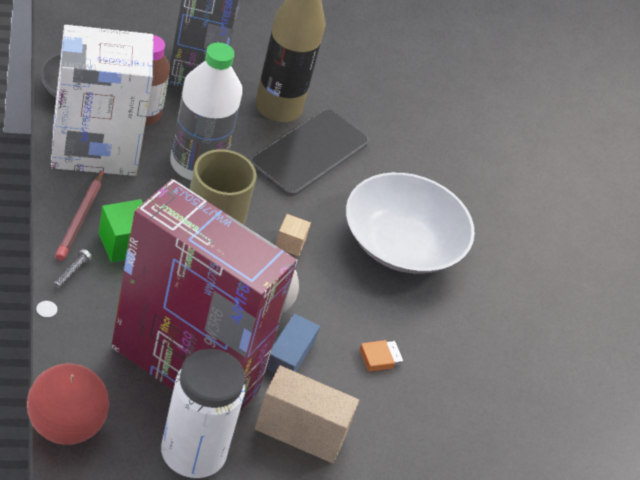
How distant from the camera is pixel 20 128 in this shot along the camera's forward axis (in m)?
2.657

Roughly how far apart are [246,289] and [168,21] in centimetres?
64.9

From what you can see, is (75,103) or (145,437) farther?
(75,103)

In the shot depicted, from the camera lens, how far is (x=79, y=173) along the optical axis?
176.9 centimetres

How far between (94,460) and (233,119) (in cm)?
43.9

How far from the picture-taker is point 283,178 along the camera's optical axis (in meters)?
1.818

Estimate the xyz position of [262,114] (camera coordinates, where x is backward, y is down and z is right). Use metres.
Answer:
(-1.896, -0.154, -0.071)

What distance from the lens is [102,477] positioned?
150.5cm

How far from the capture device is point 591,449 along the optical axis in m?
1.652

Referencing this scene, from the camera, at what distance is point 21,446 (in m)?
2.246

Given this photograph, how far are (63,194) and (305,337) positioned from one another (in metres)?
0.331

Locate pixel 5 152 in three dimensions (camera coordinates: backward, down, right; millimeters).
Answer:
(-2628, -149, -535)

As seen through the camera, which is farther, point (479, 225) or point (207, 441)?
point (479, 225)

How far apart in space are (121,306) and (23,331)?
0.868 metres

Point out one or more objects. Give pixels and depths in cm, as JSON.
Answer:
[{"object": "bottle", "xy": [206, 109], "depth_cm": 171.5}, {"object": "pencil", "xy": [79, 218], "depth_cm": 170.9}]

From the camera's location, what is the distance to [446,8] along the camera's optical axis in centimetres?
211.3

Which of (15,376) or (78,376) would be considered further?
(15,376)

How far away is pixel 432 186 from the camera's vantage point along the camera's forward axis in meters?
1.820
